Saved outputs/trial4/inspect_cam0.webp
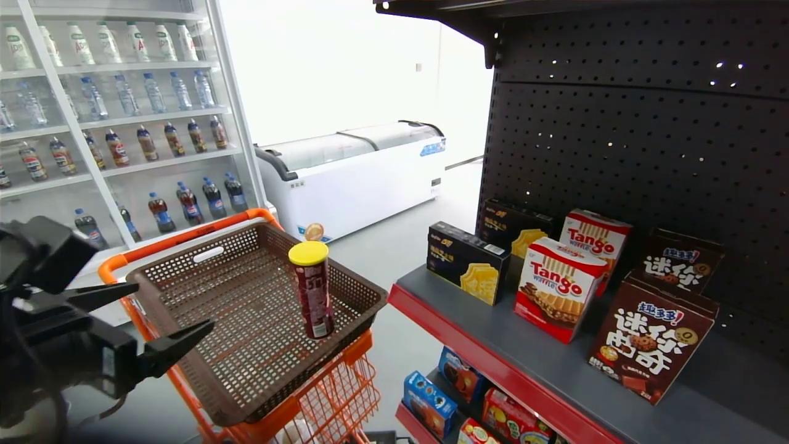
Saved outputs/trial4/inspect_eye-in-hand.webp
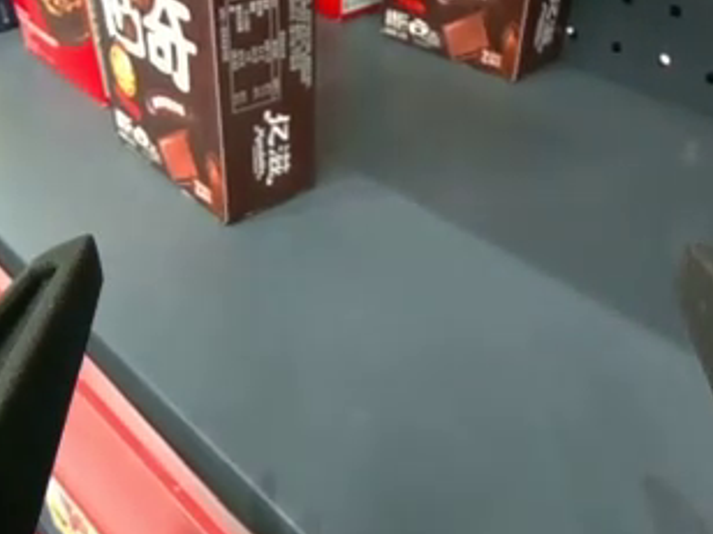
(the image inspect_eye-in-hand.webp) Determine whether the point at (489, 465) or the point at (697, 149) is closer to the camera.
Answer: the point at (489, 465)
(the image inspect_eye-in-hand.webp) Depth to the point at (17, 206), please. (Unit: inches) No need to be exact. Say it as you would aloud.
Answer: twelve inches
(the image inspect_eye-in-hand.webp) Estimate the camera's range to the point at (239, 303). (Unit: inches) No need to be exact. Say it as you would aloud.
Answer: ten inches
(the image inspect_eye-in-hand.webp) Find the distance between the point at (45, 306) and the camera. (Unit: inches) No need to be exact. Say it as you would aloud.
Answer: four inches
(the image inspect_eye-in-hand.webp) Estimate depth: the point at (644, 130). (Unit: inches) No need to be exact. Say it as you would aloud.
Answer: fourteen inches
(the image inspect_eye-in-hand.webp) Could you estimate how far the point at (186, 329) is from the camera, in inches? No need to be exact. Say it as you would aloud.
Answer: ten inches
